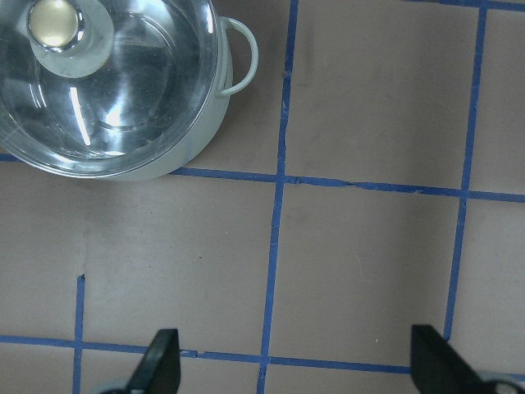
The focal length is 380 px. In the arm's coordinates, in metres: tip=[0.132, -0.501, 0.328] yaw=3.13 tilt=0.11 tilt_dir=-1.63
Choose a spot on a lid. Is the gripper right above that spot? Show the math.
Lid: at (107, 80)
Spot straight below the gripper: (275, 245)
Error right in the picture ≈ -0.154 m
Error up in the picture ≈ 0.172 m
Picture right, in the arm's axes = (cos(yaw), sin(yaw)) = (cos(3.13), sin(3.13)) = (-1.000, 0.012)
Picture up, in the arm's axes = (-sin(yaw), cos(yaw)) = (-0.012, -1.000)
Move = error right * picture right + error up * picture up = -0.154 * (-1.000, 0.012) + 0.172 * (-0.012, -1.000) = (0.152, -0.174) m
Target = tip + move = (0.132, -0.501) + (0.152, -0.174) = (0.284, -0.675) m
Length of the move = sqrt(0.152^2 + (-0.174)^2) = 0.231 m
Lined up (within 0.02 m)? 0.231 >= 0.02, so no
